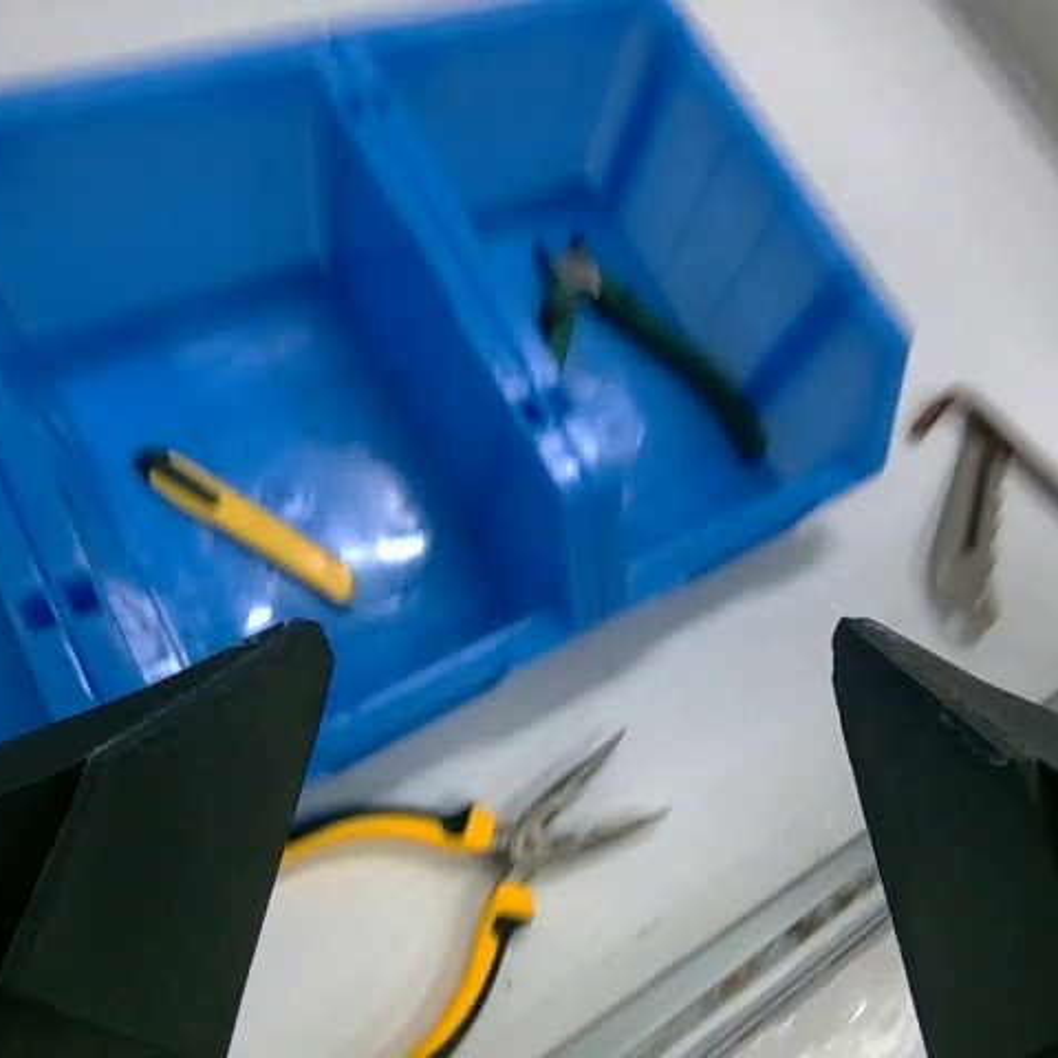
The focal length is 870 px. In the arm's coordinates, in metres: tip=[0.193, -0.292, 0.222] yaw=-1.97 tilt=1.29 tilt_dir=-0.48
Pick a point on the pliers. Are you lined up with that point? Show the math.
Pliers: pixel (525, 847)
Going straight down, the gripper lands at: (456, 782)
Offset right in the picture ~ 0.027 m
Offset up in the picture ~ -0.025 m
Picture right, in the arm's axes = (cos(yaw), sin(yaw)) = (cos(-1.97), sin(-1.97)) = (-0.389, -0.921)
Picture up, in the arm's axes = (-sin(yaw), cos(yaw)) = (0.921, -0.389)
Move = offset right * picture right + offset up * picture up = 0.027 * (-0.389, -0.921) + (-0.025) * (0.921, -0.389) = (-0.034, -0.015) m
Target = tip + move = (0.193, -0.292) + (-0.034, -0.015) = (0.159, -0.307) m
Length of the move = sqrt((-0.034)**2 + (-0.015)**2) = 0.037 m
Lined up (within 0.02 m)? 0.037 >= 0.02, so no
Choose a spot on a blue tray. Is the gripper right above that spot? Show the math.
Blue tray: pixel (252, 263)
Going straight down, the gripper lands at: (456, 782)
Offset right in the picture ~ -0.105 m
Offset up in the picture ~ 0.221 m
Picture right, in the arm's axes = (cos(yaw), sin(yaw)) = (cos(-1.97), sin(-1.97)) = (-0.389, -0.921)
Picture up, in the arm's axes = (-sin(yaw), cos(yaw)) = (0.921, -0.389)
Move = offset right * picture right + offset up * picture up = -0.105 * (-0.389, -0.921) + 0.221 * (0.921, -0.389) = (0.244, 0.011) m
Target = tip + move = (0.193, -0.292) + (0.244, 0.011) = (0.437, -0.281) m
Length of the move = sqrt(0.244**2 + 0.011**2) = 0.244 m
Lined up (within 0.02 m)? 0.244 >= 0.02, so no
